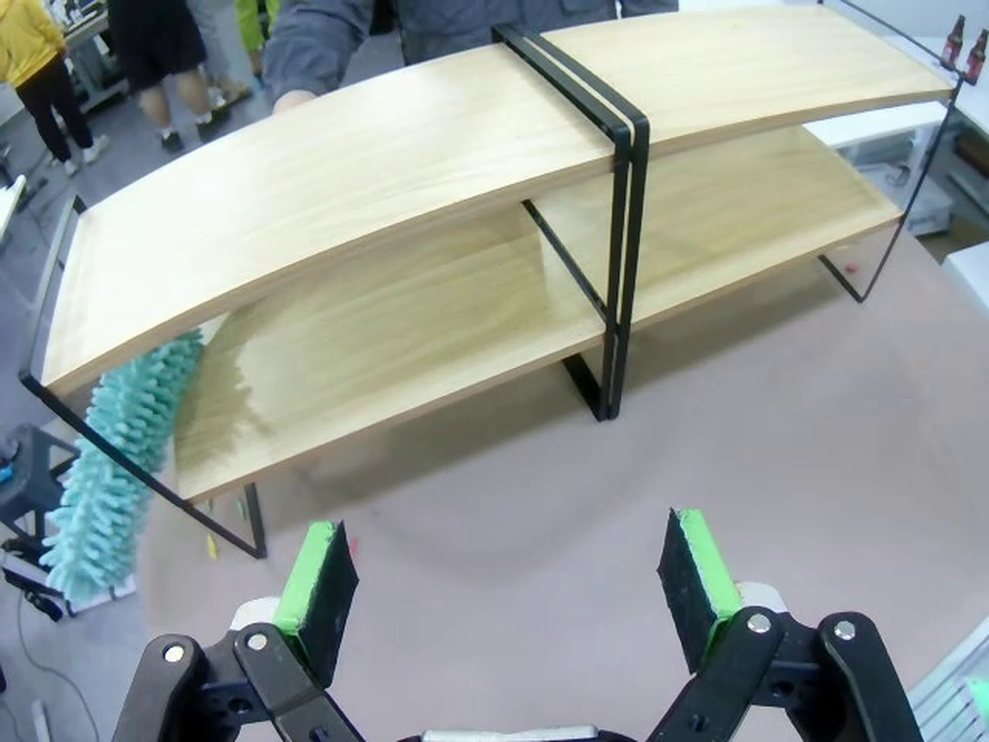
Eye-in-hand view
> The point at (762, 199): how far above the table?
around 15.9 centimeters
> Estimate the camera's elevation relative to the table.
around 54.8 centimeters
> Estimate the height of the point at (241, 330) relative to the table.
around 15.3 centimeters
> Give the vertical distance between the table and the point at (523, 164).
around 33.9 centimeters
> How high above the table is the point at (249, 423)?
around 15.8 centimeters
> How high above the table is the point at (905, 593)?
around 0.0 centimeters
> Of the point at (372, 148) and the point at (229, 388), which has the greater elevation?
the point at (372, 148)
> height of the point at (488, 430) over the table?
around 0.0 centimeters
